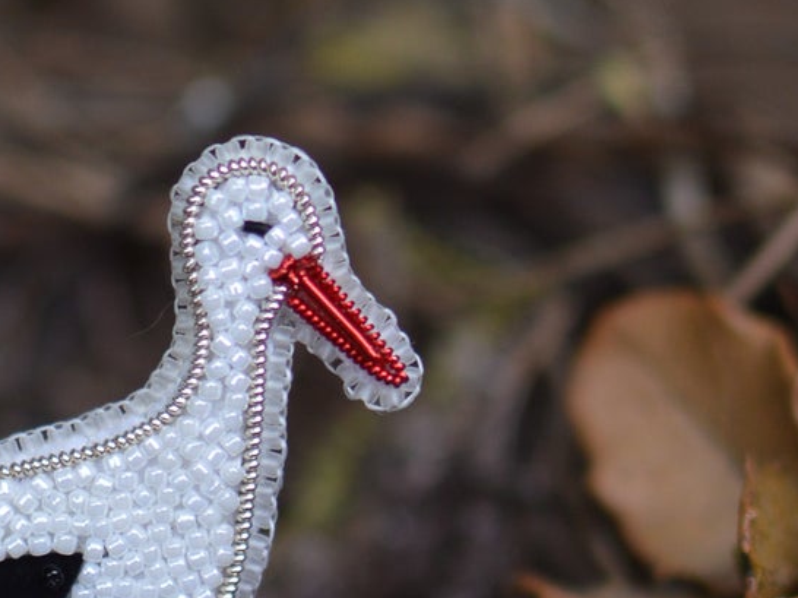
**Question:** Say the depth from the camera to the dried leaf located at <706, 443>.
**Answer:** Roughly 262 millimetres

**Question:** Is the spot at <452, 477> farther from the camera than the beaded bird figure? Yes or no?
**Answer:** Yes

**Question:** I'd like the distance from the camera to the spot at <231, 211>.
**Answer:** Roughly 222 millimetres

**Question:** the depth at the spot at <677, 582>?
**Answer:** Roughly 258 millimetres

